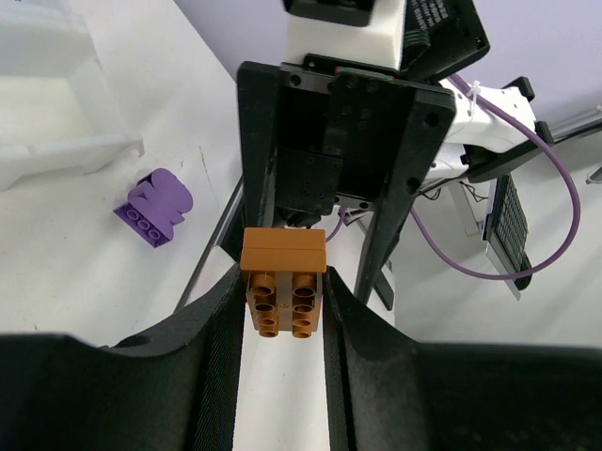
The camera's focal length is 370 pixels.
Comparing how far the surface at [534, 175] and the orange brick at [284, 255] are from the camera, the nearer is the orange brick at [284, 255].
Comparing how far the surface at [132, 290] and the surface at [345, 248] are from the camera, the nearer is the surface at [132, 290].
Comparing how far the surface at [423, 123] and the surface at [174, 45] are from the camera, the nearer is the surface at [423, 123].
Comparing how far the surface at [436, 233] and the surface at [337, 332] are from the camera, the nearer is the surface at [337, 332].
